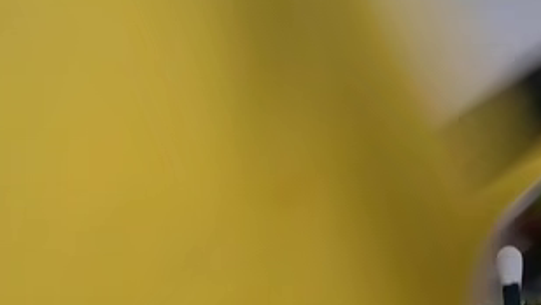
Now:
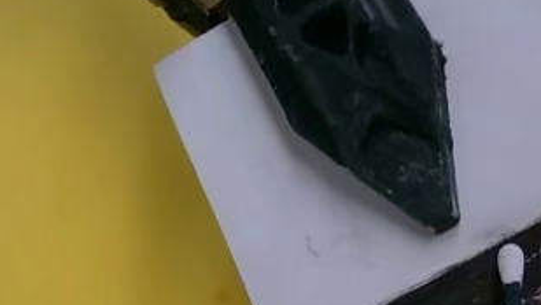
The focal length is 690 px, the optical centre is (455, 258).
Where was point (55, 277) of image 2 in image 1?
[65, 212]
